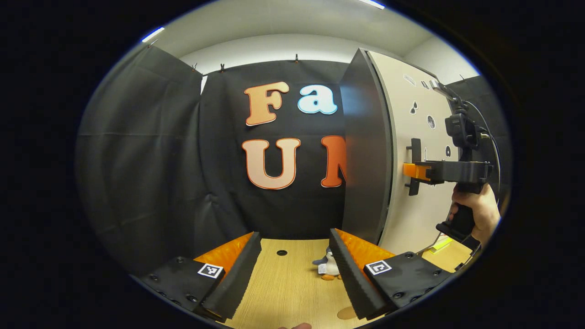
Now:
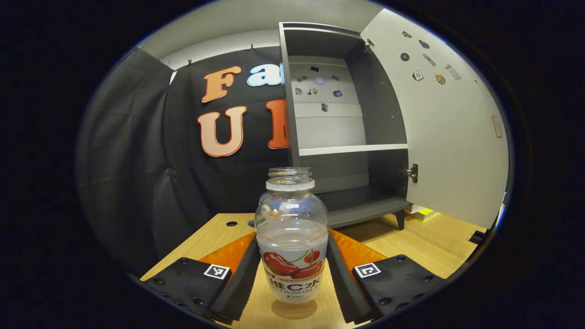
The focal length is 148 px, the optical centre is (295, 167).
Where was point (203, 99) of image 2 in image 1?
[247, 122]
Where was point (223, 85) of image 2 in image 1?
[269, 106]
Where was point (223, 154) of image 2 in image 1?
[273, 187]
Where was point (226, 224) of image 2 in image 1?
[277, 252]
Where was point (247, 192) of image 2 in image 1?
[296, 225]
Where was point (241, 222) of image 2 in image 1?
[290, 252]
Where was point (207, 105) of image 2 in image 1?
[252, 129]
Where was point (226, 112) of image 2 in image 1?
[277, 143]
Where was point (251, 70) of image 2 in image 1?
[301, 91]
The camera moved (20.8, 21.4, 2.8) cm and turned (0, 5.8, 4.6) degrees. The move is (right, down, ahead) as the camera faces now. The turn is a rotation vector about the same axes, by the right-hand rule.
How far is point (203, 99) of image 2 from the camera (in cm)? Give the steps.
Match in image 1: (247, 122)
Lens distortion: too large to triangulate
Estimated depth ~ 70.5 cm
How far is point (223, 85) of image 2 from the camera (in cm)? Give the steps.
Match in image 1: (269, 106)
Lens distortion: too large to triangulate
Estimated depth ~ 72.5 cm
